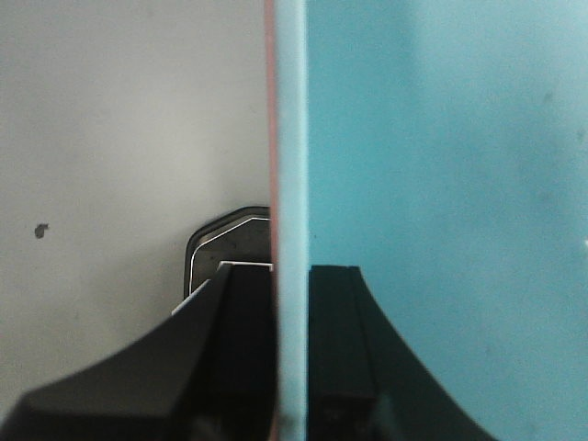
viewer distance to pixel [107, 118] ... 896 millimetres.
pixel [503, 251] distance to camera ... 186 millimetres.
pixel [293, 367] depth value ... 76 millimetres.
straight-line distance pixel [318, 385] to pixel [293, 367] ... 6 millimetres.
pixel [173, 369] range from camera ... 69 millimetres.
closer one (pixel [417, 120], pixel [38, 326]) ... Pixel [417, 120].
